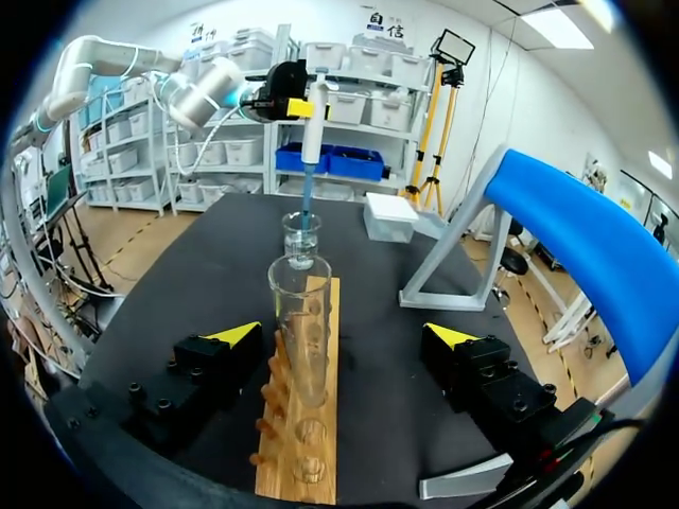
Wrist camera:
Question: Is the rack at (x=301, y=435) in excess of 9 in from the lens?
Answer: No.

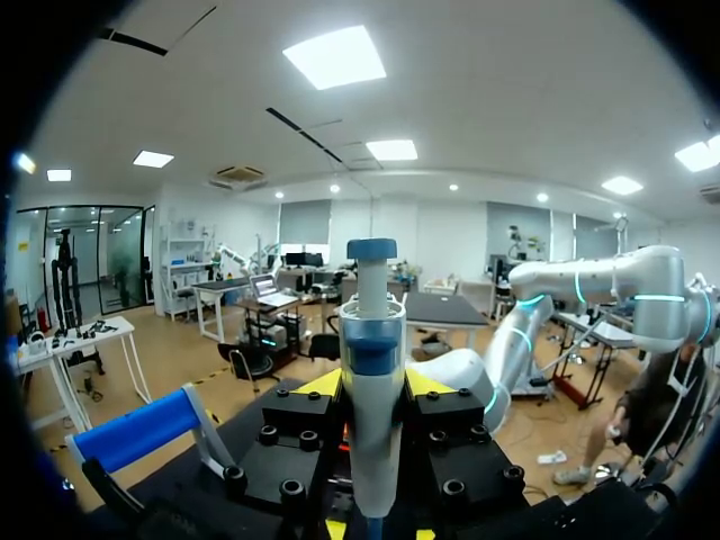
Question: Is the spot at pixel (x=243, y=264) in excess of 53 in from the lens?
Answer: Yes.

